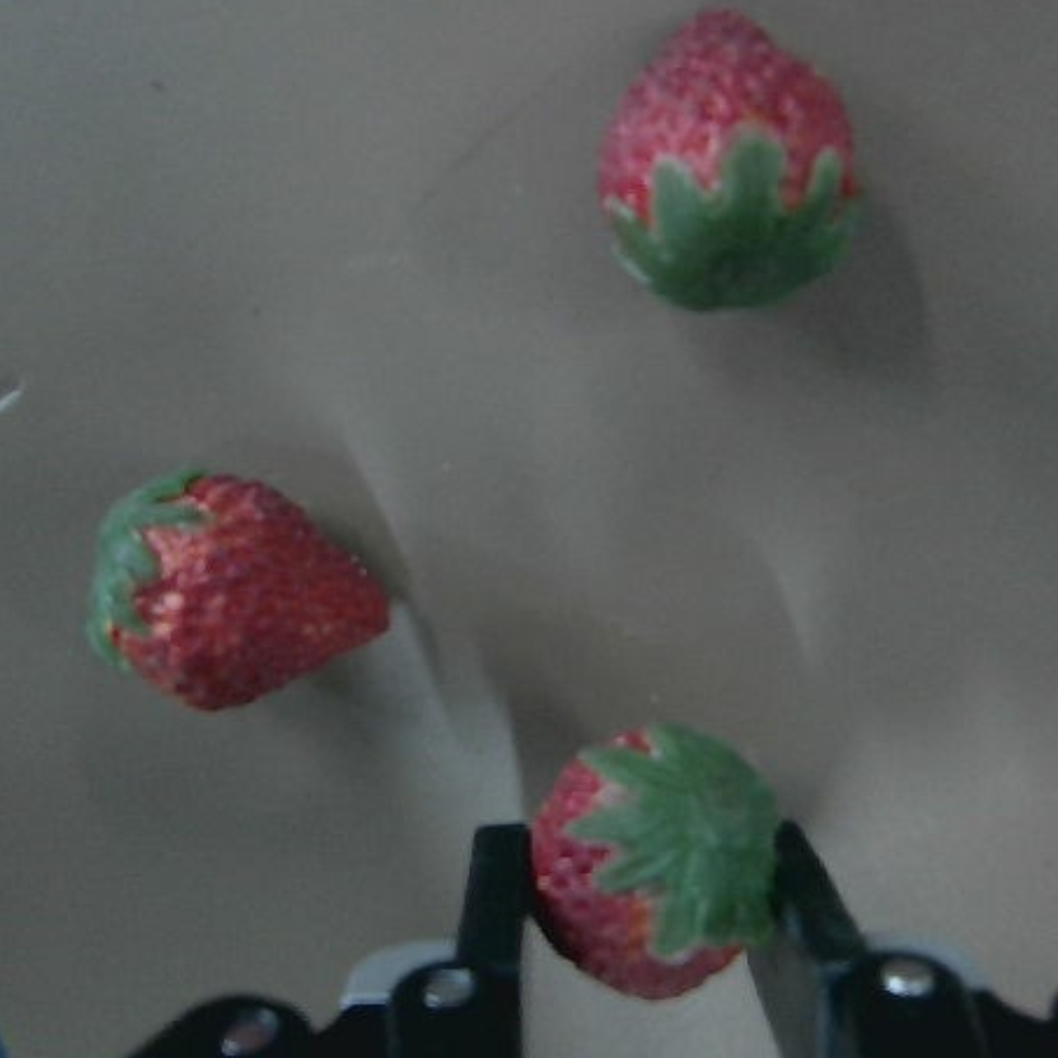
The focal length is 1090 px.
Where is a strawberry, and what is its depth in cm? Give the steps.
Location: (223, 596)
Edges: (118, 505), (302, 673)
Size in pixels = sqrt((302 - 118)^2 + (673 - 505)^2) = 249 px
Real size ≈ 3.3 cm
Distance from the camera = focal length * real size / size in pixels = 1090 * 3.3 / 249 = 14.4 cm
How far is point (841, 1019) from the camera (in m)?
0.107
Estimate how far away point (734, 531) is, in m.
0.156
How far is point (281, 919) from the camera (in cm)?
17.5
